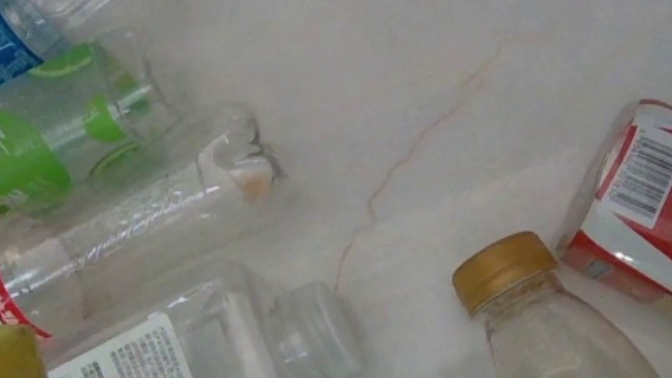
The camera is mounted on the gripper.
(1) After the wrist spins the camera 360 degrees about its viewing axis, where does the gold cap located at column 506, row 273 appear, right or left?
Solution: Right.
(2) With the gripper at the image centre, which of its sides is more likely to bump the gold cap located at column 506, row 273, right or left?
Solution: Right.
